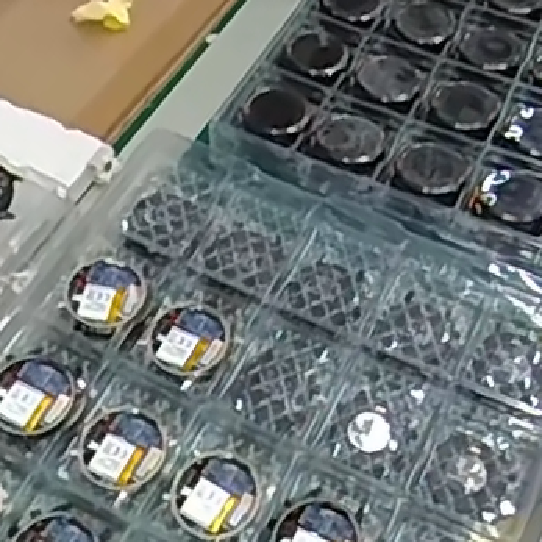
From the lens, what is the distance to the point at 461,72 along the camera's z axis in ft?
2.12

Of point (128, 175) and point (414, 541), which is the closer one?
point (414, 541)

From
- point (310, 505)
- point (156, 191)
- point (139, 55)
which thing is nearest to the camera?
point (310, 505)

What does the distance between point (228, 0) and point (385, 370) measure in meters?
0.40

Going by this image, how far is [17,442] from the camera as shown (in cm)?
48.2

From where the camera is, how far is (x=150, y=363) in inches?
19.75

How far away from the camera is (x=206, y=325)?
0.51 m

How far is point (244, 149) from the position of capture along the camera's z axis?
1.994 ft

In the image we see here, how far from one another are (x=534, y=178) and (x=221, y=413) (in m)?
0.27

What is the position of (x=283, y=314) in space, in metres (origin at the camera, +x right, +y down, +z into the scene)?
(0.008, 0.026, 0.524)

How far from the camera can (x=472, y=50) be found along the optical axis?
653 mm

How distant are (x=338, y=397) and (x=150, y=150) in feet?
0.66

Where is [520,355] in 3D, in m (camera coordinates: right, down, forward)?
(0.143, 0.048, 0.498)

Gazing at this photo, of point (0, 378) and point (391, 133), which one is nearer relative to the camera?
point (0, 378)

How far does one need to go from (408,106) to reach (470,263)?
6.02 inches

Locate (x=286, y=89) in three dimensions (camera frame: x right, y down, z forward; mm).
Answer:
(11, -130, 634)

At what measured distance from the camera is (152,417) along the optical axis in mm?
500

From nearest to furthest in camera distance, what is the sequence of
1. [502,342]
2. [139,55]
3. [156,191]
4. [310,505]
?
[310,505] < [502,342] < [156,191] < [139,55]

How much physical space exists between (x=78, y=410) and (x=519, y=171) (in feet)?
1.06

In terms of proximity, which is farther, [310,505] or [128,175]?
[128,175]

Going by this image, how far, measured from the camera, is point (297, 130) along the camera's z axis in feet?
2.02

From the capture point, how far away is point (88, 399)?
0.50 m

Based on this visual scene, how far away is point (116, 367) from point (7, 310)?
7.1 centimetres
